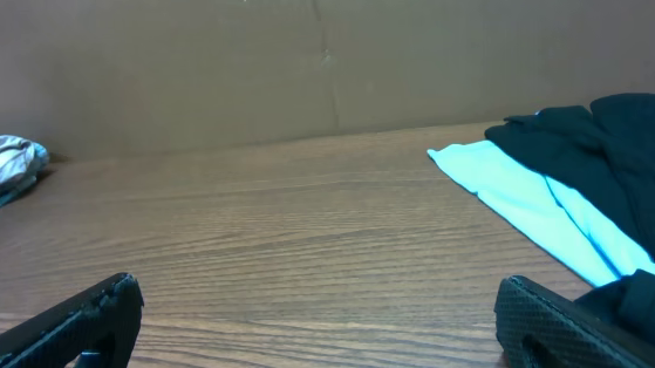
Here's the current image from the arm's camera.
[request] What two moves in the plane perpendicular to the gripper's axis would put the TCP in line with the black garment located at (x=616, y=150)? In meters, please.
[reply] 0.313 meters right, 0.089 meters down
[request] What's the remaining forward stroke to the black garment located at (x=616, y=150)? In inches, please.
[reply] 11.5 inches
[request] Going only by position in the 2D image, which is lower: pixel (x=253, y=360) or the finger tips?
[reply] pixel (x=253, y=360)
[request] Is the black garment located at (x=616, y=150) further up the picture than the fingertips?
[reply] yes
